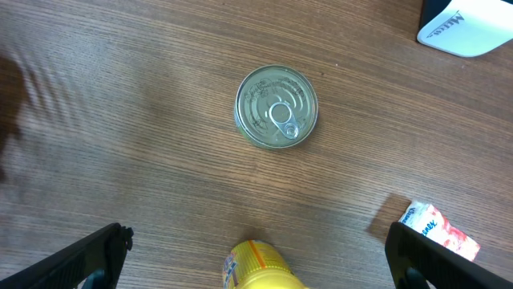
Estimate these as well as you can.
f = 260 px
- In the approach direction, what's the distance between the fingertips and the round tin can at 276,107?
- 155 millimetres.
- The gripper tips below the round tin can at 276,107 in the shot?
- Yes.
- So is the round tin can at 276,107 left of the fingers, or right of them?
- Right.
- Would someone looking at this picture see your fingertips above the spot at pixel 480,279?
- Yes.
